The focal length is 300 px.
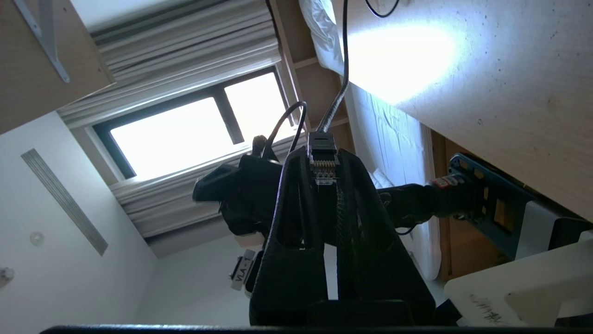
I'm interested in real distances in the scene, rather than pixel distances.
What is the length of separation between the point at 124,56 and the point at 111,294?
1823 mm

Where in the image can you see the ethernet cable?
(322, 163)

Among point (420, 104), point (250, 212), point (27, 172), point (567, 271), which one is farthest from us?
point (27, 172)

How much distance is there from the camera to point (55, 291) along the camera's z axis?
1871mm

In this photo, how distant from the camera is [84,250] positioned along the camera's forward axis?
7.134ft

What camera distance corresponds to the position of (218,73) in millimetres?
2393

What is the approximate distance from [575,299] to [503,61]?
301mm

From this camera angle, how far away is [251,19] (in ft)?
7.41

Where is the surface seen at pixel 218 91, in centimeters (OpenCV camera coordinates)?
(-69.1, -66.5, 259.5)

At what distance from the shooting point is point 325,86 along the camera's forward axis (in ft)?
8.43

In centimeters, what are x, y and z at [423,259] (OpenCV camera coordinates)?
(80.0, 58.4, 192.0)

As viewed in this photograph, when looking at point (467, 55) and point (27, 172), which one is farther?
point (27, 172)

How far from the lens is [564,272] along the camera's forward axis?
14.27 inches

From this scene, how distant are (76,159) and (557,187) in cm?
290.4

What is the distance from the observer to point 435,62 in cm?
56.6

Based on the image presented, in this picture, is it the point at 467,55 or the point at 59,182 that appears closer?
the point at 467,55

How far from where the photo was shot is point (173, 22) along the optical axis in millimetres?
2192

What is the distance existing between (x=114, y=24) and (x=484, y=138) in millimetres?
2558
